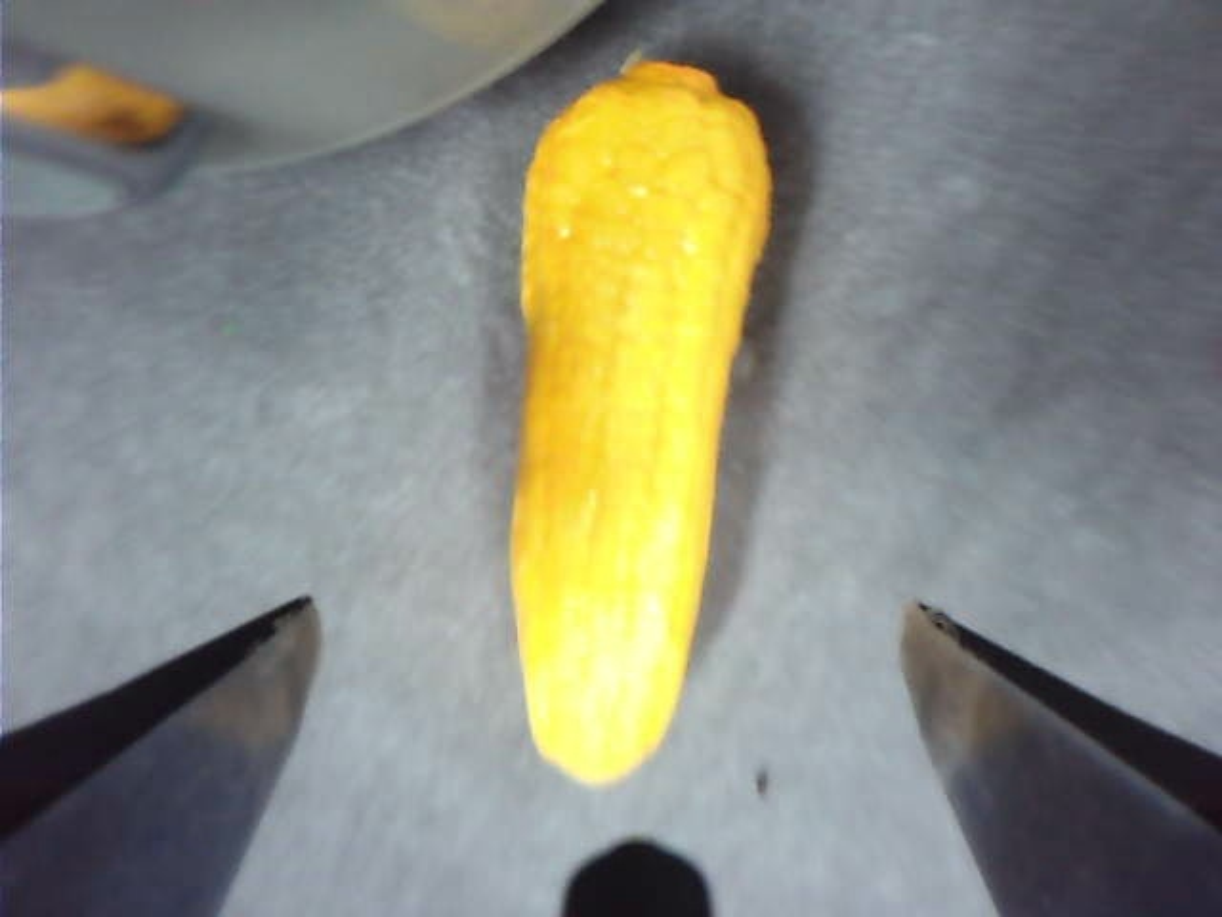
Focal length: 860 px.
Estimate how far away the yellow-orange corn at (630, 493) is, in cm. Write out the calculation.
Physical size ≈ 13.0 cm
Edges: (613, 781), (656, 62)
Size in the image = √((656 − 613)² + (781 − 62)²) = 720 px
Distance = focal length × physical size ÷ size in the image = 860 × 13.0 ÷ 720 = 15.5 cm
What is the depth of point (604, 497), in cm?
14.9
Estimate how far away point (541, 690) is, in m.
0.16
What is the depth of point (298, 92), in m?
0.12
